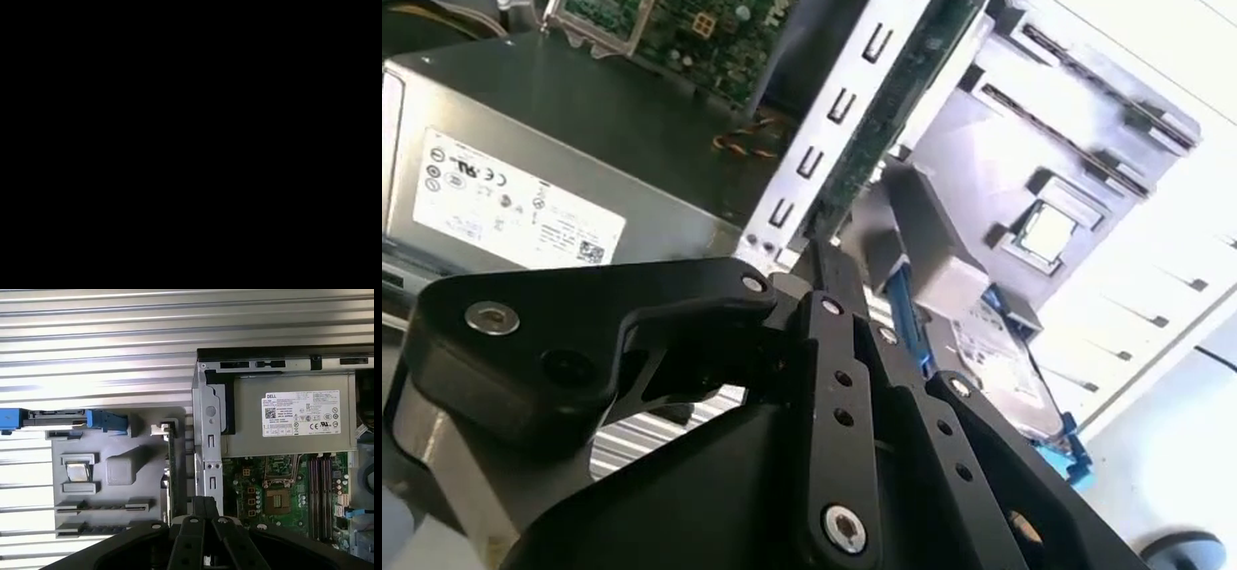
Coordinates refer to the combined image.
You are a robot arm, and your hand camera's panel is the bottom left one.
Of point <205, 342> and the case wall near <208, 436>, is the latter farther from the camera? Return a boolean. False
i need the depth for point <32, 391> 37.5 cm
Give the depth of point <33, 521> relative to the camera. 38.0 cm
What is the distance between the case wall near <208, 436> and point <54, 449>, measured point to point? 28.4 cm
How far is point <28, 368> from where the picture was taken? 37.4 cm
How far away does point <54, 449> sit from the point where this was shot? 36.8 cm
Tell me if point <58, 302> is nearer to the camera than 80 cm. Return a boolean. True
